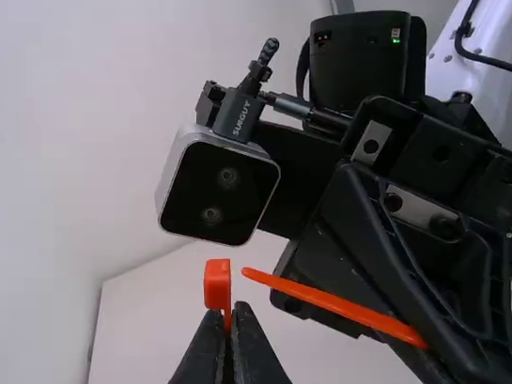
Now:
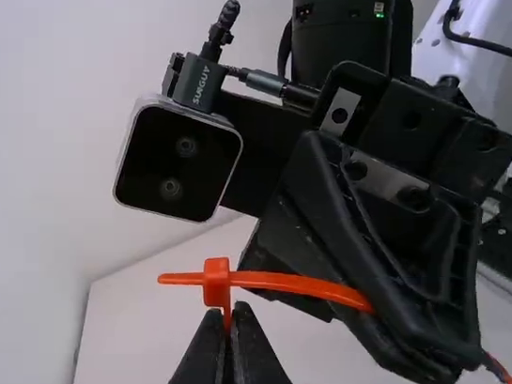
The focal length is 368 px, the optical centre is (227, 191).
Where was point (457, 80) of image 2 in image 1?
[470, 96]
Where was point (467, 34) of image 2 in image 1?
[478, 51]
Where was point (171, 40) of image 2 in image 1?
[182, 44]
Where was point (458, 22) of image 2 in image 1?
[470, 39]
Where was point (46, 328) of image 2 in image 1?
[61, 327]
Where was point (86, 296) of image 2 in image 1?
[99, 295]
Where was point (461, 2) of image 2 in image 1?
[472, 19]
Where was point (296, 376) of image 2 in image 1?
[307, 377]
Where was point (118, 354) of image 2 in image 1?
[131, 353]
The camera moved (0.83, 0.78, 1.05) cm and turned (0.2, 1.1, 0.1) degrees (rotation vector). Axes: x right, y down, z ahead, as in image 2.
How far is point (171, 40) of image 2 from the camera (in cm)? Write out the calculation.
In image 1: (182, 44)
Lens distortion: small
Without the rotation = (182, 44) rotated by (-0.2, -1.1, -0.1) degrees = (175, 45)
Disparity in y = 45 - 40 = 5 px, too small to triangulate
Depth ≈ 79.1 cm
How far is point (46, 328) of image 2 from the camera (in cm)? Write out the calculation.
In image 1: (61, 327)
Lens distortion: small
Without the rotation = (61, 327) rotated by (-0.2, -1.1, -0.1) degrees = (52, 330)
Disparity in x = 52 - 46 = 6 px, too small to triangulate
Depth ≈ 68.9 cm
